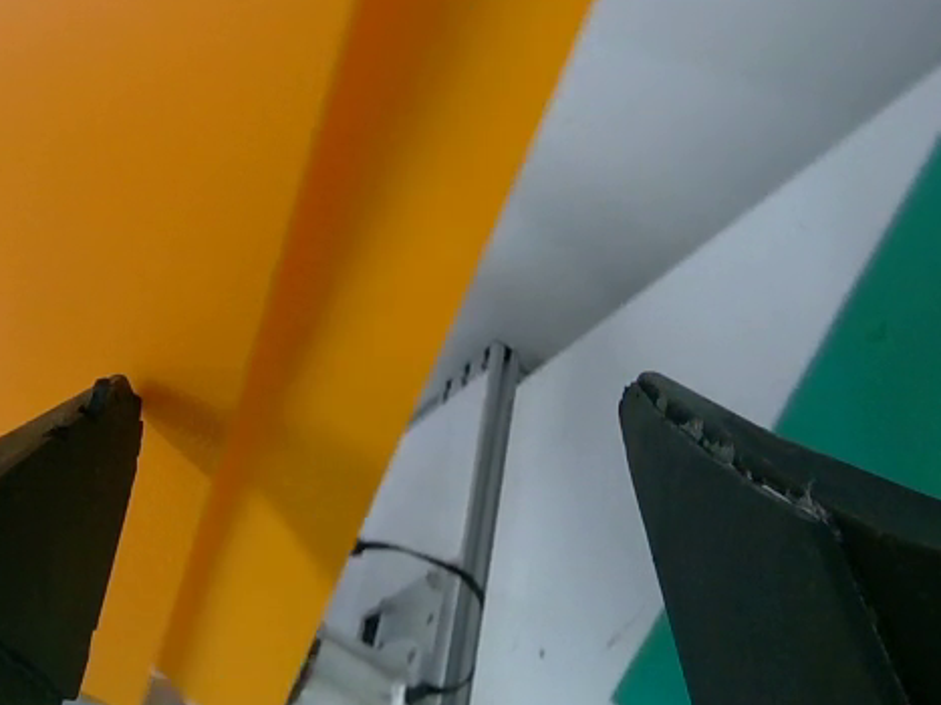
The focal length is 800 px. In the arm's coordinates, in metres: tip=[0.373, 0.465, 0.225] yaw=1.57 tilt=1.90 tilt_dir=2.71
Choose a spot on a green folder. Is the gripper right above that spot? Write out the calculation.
Green folder: at (911, 391)
Where the gripper would land: (379, 390)
Gap right in the image ~ 0.072 m
Gap up in the image ~ 0.147 m
Image right, in the arm's axes = (cos(yaw), sin(yaw)) = (cos(1.57), sin(1.57)) = (0.001, 1.000)
Image up, in the arm's axes = (-sin(yaw), cos(yaw)) = (-1.000, 0.001)
Move = gap right * image right + gap up * image up = 0.072 * (0.001, 1.000) + 0.147 * (-1.000, 0.001) = (-0.147, 0.072) m
Target = tip + move = (0.373, 0.465) + (-0.147, 0.072) = (0.226, 0.537) m
Distance to move = sqrt((-0.147)**2 + 0.072**2) = 0.164 m
Lined up (within 0.02 m)? 0.164 >= 0.02, so no
